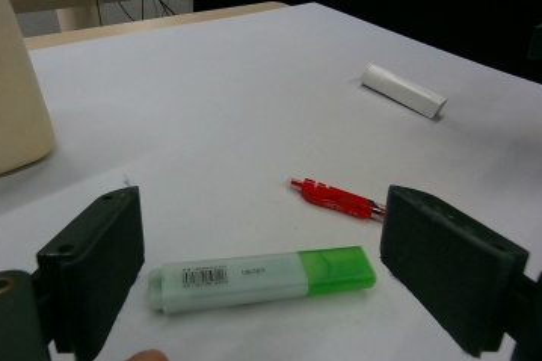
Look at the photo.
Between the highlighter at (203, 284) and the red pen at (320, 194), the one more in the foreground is the highlighter.
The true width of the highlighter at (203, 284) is 24 millimetres.
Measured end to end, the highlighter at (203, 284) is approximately 121 millimetres.
